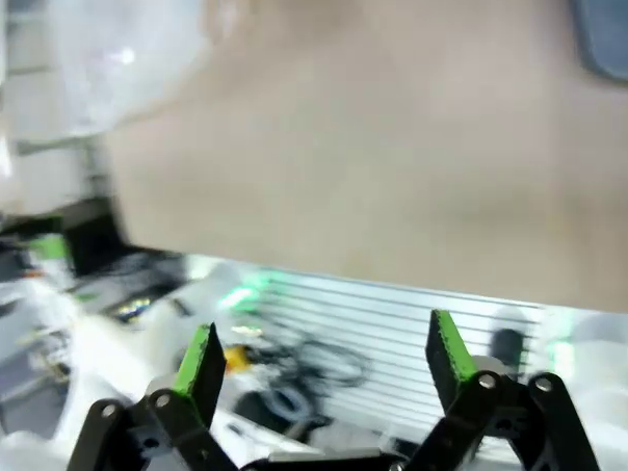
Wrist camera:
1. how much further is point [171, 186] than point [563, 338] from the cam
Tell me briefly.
By about 17.6 cm.
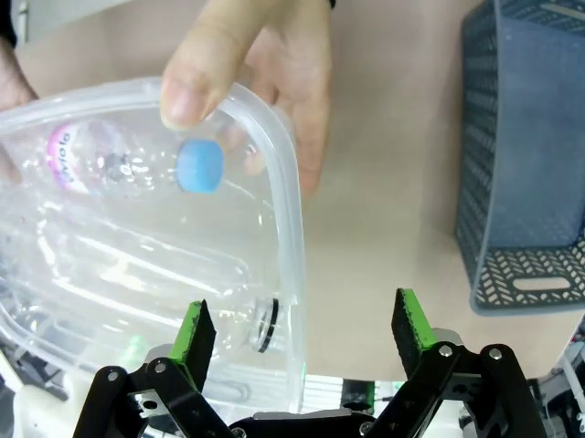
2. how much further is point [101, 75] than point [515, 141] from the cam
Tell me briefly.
By about 5.3 cm.
